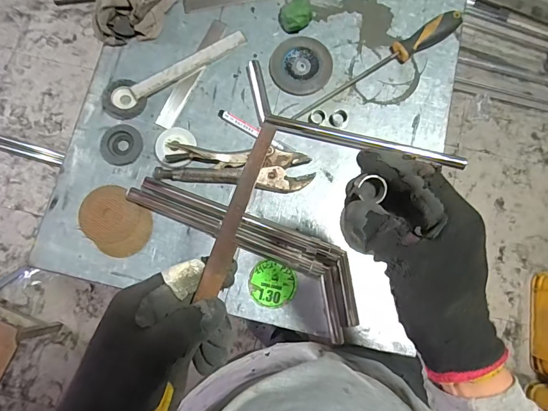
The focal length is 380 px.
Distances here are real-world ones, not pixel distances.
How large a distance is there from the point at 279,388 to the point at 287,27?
1.672 feet

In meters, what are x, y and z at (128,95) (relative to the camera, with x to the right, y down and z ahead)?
(-0.221, -0.168, 0.591)

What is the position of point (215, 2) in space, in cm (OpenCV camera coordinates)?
(-9.6, -33.2, 62.4)

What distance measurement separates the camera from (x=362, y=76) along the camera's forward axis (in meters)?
0.590

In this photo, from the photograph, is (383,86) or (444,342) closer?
(444,342)

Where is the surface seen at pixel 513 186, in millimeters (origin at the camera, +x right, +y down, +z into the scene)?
(936, -74, 1454)

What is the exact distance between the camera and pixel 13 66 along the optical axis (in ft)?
5.311

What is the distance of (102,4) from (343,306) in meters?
0.574

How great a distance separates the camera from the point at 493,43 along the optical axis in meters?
1.562

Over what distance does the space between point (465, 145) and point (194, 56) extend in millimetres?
1240

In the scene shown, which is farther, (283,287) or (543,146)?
(543,146)

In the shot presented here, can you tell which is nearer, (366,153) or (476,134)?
(366,153)

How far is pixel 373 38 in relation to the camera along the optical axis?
0.603m

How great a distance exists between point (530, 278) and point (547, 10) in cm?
123.5

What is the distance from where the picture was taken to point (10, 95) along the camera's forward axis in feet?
5.235

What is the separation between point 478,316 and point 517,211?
1.408m

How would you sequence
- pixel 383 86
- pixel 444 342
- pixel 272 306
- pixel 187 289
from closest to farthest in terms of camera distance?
1. pixel 444 342
2. pixel 187 289
3. pixel 272 306
4. pixel 383 86

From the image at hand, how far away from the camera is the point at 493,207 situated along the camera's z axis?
4.690 feet

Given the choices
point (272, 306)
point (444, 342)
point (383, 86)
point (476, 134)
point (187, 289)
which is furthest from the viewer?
point (476, 134)

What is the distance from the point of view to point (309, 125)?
0.574 meters

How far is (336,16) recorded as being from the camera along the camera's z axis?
0.612 meters

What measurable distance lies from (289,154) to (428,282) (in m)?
0.332

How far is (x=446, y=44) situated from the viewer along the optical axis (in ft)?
1.934
